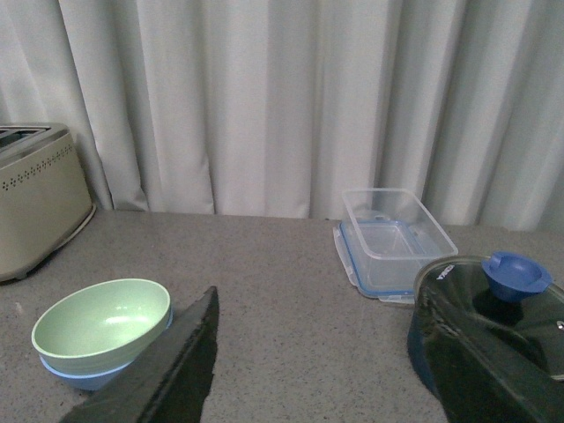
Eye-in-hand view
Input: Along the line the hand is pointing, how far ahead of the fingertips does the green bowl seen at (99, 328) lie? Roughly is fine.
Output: approx. 22 cm
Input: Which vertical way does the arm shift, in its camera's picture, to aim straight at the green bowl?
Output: down
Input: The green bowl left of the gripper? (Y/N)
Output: Y
